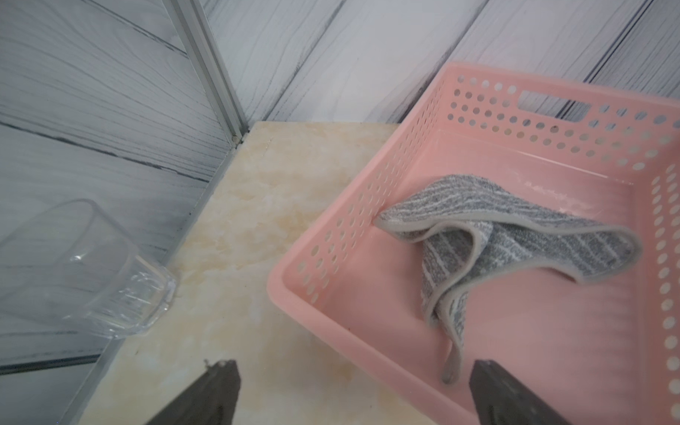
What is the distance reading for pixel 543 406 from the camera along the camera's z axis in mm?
65

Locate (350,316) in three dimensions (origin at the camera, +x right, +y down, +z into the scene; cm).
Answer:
(0.9, 8.2, 20.7)

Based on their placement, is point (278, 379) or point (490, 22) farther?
point (490, 22)

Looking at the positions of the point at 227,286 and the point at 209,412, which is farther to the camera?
the point at 227,286

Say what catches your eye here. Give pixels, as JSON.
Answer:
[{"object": "clear cup", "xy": [79, 267]}]

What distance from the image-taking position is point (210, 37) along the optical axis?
0.339 m

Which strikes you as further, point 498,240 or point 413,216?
point 413,216

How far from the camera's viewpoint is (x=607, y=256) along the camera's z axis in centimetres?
20.8

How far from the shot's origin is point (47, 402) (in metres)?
0.198

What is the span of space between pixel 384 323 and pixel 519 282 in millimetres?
124

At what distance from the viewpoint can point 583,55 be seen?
1.025 ft

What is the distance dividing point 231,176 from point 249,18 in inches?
7.62

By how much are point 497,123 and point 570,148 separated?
79mm

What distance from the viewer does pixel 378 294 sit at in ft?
0.712

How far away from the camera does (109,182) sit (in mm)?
254

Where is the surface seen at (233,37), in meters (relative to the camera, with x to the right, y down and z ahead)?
(-0.146, -0.224, 0.348)

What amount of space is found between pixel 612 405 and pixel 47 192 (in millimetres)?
449

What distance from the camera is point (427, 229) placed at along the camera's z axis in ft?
0.713
